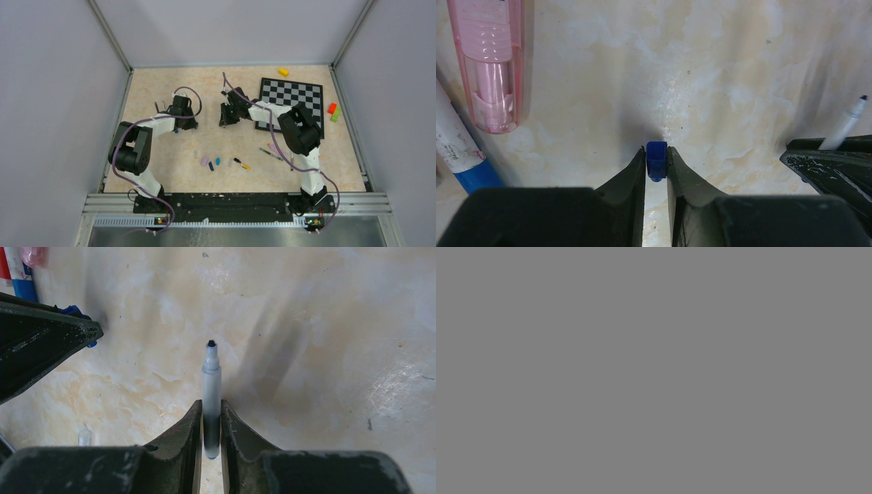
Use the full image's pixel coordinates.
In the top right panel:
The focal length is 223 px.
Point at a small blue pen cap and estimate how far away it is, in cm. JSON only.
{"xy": [656, 160], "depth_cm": 13.3}
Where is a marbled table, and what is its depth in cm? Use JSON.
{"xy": [724, 62], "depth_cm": 15.0}
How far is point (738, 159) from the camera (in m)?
0.184
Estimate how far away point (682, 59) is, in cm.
14.0
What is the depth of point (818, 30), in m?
0.166
